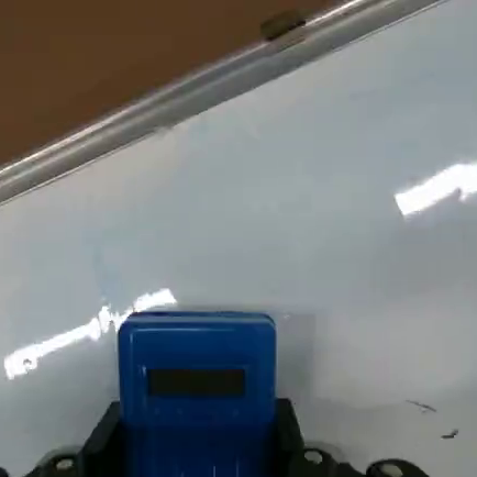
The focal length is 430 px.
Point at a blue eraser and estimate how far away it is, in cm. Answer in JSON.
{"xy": [197, 380], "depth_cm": 13.1}
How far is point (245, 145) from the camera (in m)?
0.17
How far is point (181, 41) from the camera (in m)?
0.19
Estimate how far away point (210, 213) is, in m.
0.17
